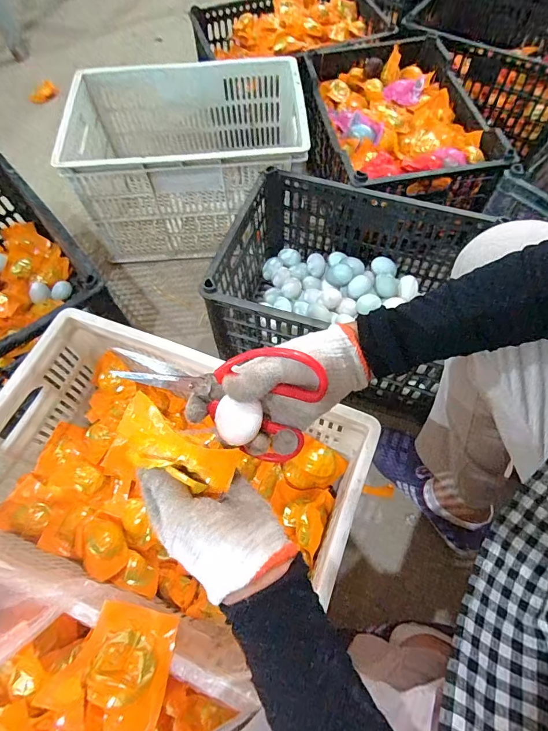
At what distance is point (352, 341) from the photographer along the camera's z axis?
0.34 meters

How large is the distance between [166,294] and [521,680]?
84.0cm

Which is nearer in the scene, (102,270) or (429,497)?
(429,497)

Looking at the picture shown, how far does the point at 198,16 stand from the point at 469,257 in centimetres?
105.5

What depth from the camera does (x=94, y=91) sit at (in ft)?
2.83

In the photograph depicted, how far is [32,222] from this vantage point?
35.24 inches

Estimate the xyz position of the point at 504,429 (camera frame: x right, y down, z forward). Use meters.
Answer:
(0.237, 0.066, 0.403)

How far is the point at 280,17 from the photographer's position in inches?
38.90

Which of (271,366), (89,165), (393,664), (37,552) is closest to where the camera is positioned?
(271,366)

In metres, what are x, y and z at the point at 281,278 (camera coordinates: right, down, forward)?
(0.016, -0.179, 0.807)

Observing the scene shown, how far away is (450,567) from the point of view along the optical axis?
0.62 metres

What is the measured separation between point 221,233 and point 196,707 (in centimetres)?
81.4

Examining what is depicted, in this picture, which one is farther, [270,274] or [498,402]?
[270,274]

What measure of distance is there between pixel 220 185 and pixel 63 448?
55.3 cm

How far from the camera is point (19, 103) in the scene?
1182mm

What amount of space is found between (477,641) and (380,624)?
29.1cm

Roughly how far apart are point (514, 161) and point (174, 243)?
27.22 inches

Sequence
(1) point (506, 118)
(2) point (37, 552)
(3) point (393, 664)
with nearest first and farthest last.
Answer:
1. (3) point (393, 664)
2. (2) point (37, 552)
3. (1) point (506, 118)

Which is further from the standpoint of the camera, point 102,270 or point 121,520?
point 102,270

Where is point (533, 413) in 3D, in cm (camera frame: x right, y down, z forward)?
(24.2, 4.5, 36.7)

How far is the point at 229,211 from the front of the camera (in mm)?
830

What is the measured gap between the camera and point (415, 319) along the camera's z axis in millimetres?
333

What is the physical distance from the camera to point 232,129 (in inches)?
38.33
